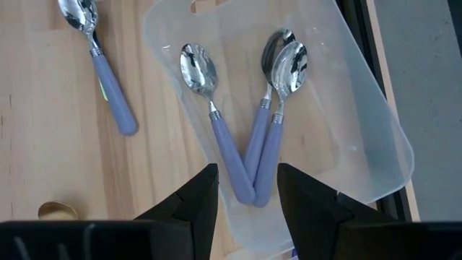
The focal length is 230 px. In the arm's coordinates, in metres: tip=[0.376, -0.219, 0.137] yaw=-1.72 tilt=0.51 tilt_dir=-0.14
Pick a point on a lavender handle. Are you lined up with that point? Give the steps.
Lavender handle: at (127, 125)
Where the gripper would land: (240, 168)
Gap right in the picture ≈ -0.116 m
Gap up in the picture ≈ 0.043 m
Picture right, in the arm's axes = (cos(yaw), sin(yaw)) = (cos(-1.72), sin(-1.72)) = (-0.149, -0.989)
Picture up, in the arm's axes = (-sin(yaw), cos(yaw)) = (0.989, -0.149)
Move = gap right × picture right + gap up × picture up = -0.116 × (-0.149, -0.989) + 0.043 × (0.989, -0.149) = (0.060, 0.108) m
Goal = tip + move = (0.376, -0.219) + (0.060, 0.108) = (0.436, -0.111) m
Distance to move = √(0.060² + 0.108²) = 0.124 m
Lined up (within 0.02 m)? 0.124 ≥ 0.02, so no
